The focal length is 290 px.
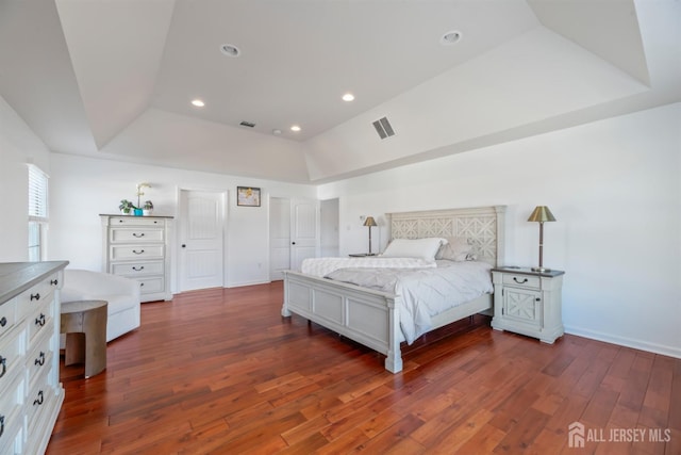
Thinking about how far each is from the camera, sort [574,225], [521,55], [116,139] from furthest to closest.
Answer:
[116,139] → [574,225] → [521,55]

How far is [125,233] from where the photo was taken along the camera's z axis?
4.50 metres

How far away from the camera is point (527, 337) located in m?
3.18

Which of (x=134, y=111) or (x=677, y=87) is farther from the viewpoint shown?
(x=134, y=111)

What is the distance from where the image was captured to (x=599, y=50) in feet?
7.59

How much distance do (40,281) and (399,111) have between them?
12.4ft

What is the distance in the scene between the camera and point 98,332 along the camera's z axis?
7.88ft

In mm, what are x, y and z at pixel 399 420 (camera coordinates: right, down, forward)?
(371, 1209, 1809)

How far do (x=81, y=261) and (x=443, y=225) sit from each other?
5.72 m

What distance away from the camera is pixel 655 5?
1.80 meters

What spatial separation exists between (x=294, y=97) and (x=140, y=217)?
3162 millimetres

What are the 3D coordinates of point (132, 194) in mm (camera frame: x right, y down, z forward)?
(-3599, -571, 4984)

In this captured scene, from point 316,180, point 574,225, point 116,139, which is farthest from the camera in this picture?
point 316,180

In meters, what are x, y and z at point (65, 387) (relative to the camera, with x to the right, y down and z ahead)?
(-2.09, 1.21, 2.18)

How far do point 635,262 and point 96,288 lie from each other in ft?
19.0

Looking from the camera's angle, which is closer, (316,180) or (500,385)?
(500,385)

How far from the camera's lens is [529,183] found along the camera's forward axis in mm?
3600

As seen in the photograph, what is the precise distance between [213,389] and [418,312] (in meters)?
1.78

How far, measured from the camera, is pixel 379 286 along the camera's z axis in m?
2.68

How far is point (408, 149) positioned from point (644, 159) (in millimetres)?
2540

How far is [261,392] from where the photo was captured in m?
2.13

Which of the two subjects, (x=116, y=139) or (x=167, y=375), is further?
(x=116, y=139)

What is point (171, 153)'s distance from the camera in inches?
192
